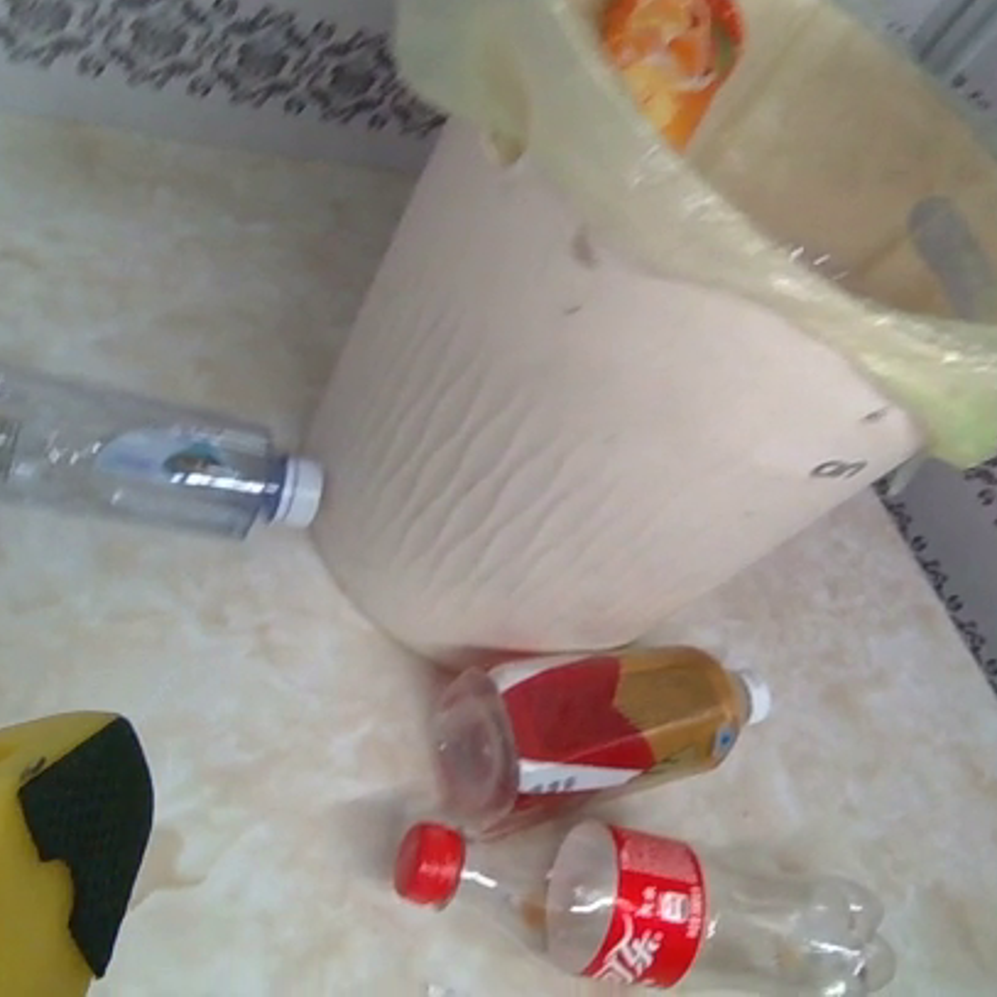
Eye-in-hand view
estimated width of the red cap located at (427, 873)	2.5 centimeters
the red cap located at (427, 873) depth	37.6 centimeters
